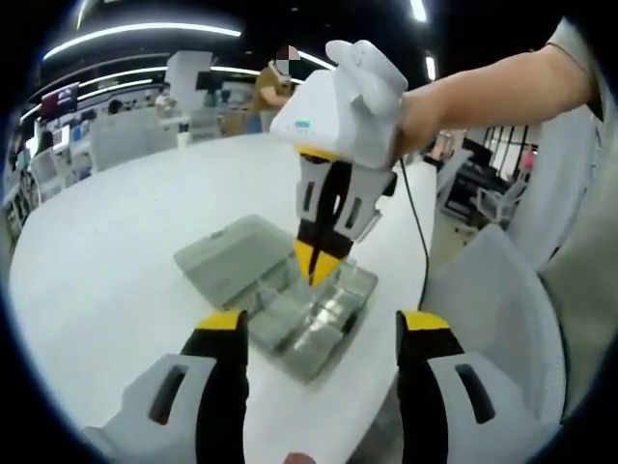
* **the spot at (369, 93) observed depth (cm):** 8
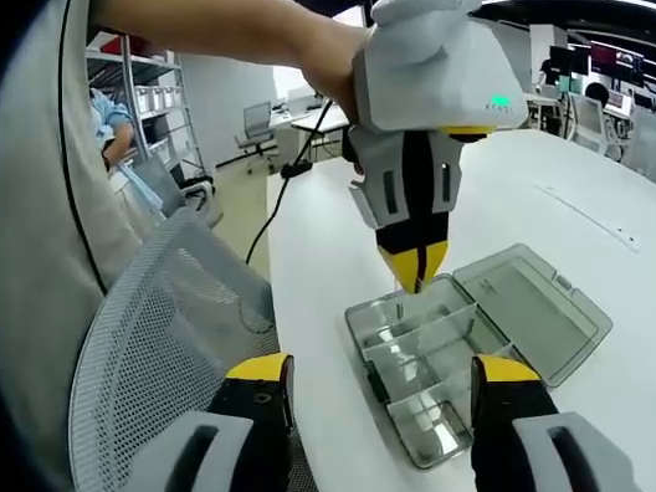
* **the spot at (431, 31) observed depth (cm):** 6
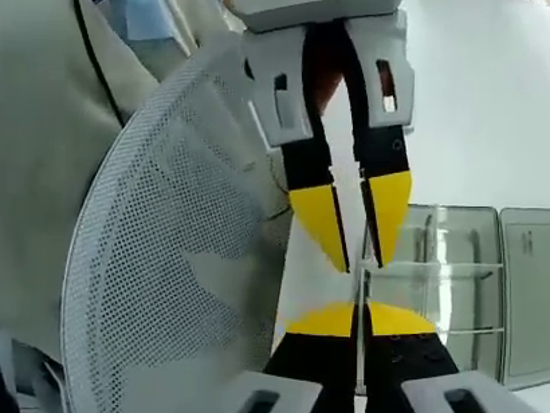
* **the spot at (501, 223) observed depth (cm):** 18
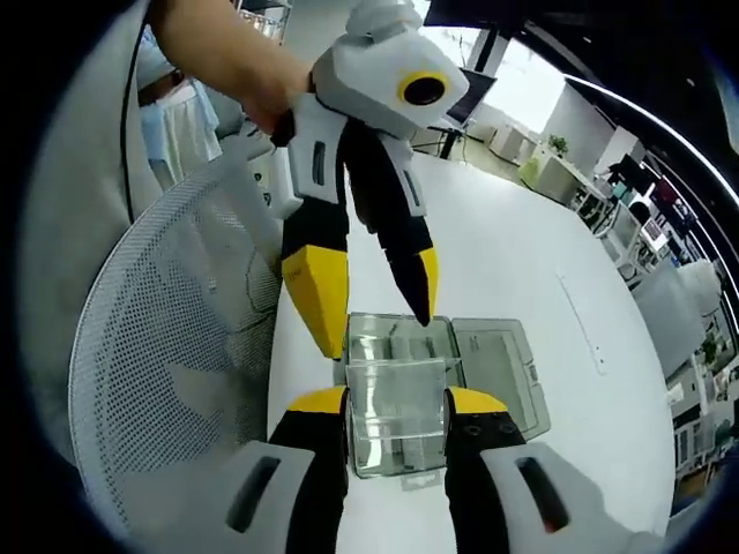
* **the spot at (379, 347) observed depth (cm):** 28
